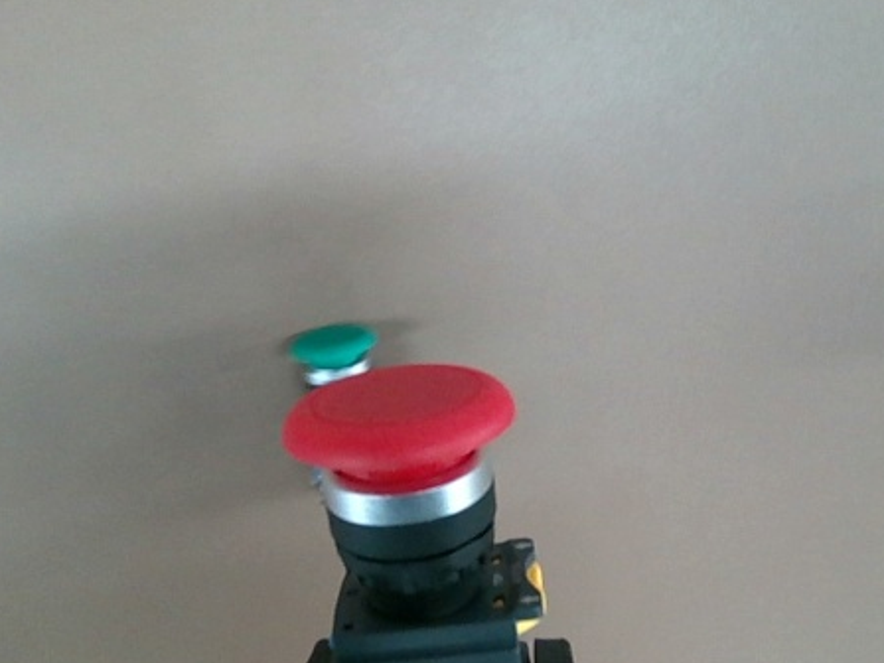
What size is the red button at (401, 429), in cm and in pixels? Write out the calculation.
Real size ≈ 3.8 cm
Edge pixels: (285, 429), (506, 429)
Size in pixels = 506 - 285 = 221 px
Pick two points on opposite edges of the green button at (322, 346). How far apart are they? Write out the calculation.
Real size ≈ 3.7 cm
Edge pixels: (291, 346), (371, 346)
Size in pixels = 371 - 291 = 80 px
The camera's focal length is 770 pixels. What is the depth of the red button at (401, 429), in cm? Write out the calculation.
Depth = focal length * real size / size in pixels = 770 * 3.8 / 221 = 13.2 cm
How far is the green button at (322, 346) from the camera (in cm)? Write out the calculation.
Depth = focal length * real size / size in pixels = 770 * 3.7 / 80 = 35.6 cm
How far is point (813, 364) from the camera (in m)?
0.379
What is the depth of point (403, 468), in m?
0.125
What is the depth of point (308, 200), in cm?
33.7
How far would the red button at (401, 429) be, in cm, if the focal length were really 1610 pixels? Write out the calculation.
Depth = focal length * real size / size in pixels = 1610 * 3.8 / 221 = 27.7 cm
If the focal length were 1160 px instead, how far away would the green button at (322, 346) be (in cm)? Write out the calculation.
Depth = focal length * real size / size in pixels = 1160 * 3.7 / 80 = 53.6 cm
